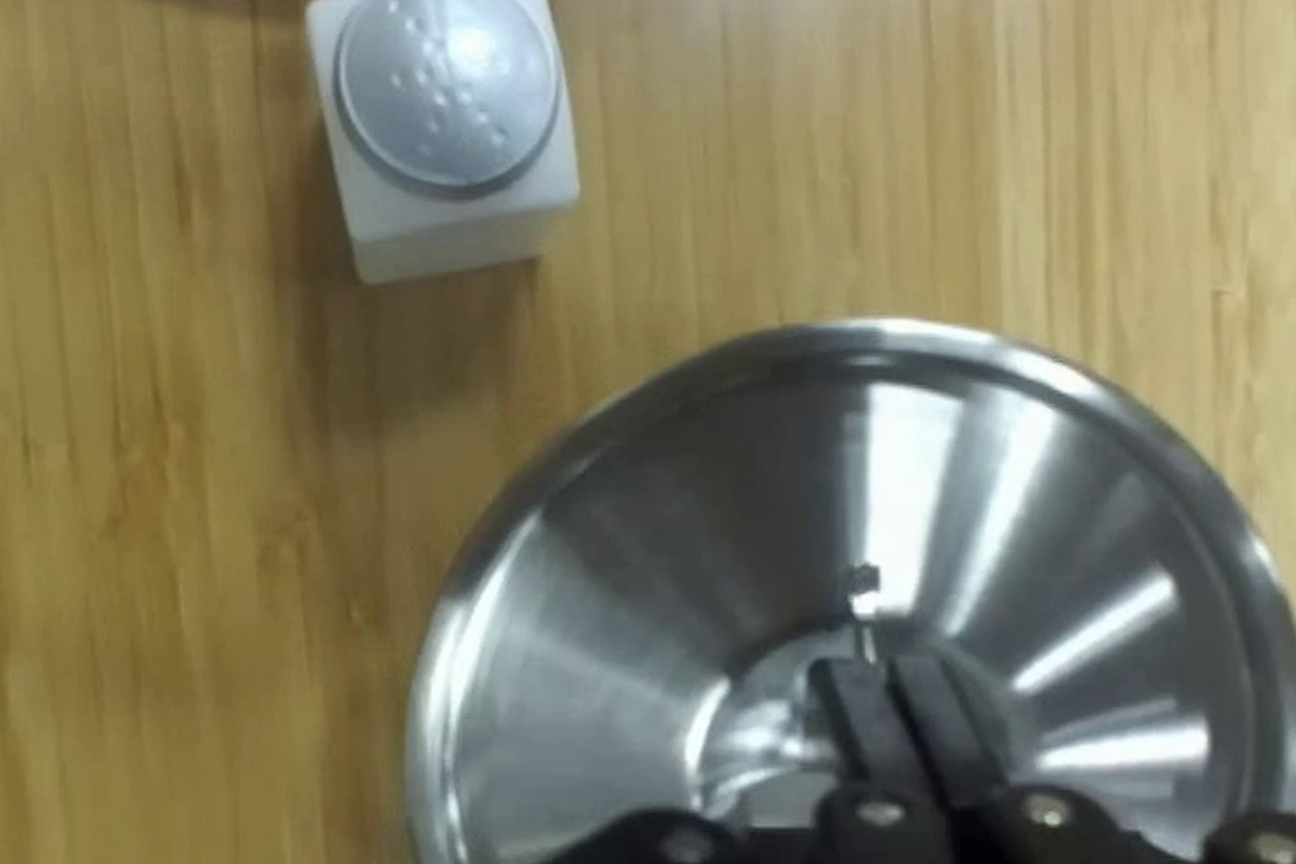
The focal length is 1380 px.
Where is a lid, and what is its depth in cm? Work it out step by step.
Location: (874, 481)
Edge pixels: (428, 632), (1274, 570)
Size in pixels = √((1274 - 428)² + (632 - 570)²) = 848 px
Physical size ≈ 10.9 cm
Distance from the camera = focal length · physical size / size in pixels = 1380 · 10.9 / 848 = 17.7 cm
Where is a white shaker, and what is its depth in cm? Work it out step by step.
Location: (429, 38)
Edge pixels: (329, 139), (564, 93)
Size in pixels = √((564 - 329)² + (139 - 93)²) = 239 px
Physical size ≈ 3.4 cm
Distance from the camera = focal length · physical size / size in pixels = 1380 · 3.4 / 239 = 19.6 cm
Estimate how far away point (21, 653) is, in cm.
25.7
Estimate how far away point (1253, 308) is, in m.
0.28
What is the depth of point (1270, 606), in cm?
17.8
